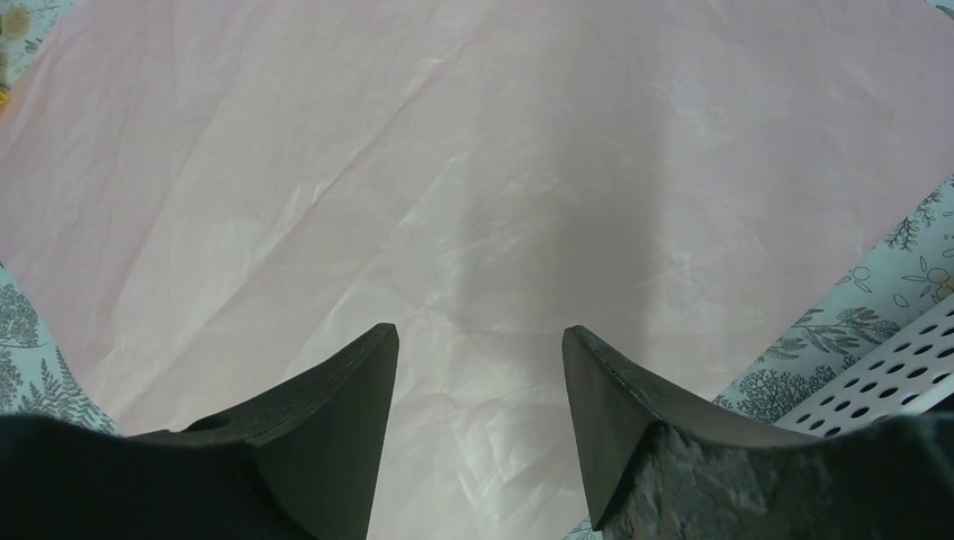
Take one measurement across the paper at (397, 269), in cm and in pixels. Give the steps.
Real span ≈ 58.7 cm
Edges: (11, 269), (844, 269)
Span in pixels = 844 - 11 = 833 px
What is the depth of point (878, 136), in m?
0.270
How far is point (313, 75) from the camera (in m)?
0.339
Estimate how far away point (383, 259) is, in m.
0.322
